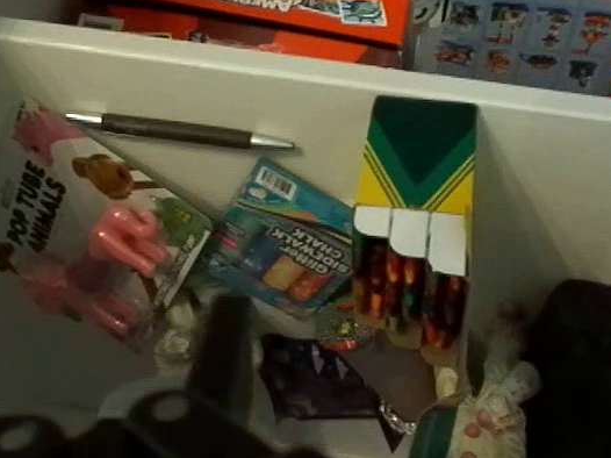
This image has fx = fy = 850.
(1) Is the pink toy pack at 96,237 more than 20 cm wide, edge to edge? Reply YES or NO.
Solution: NO.
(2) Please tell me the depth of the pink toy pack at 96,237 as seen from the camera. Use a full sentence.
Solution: The z-distance from the camera to the pink toy pack at 96,237 is 52.9 cm.
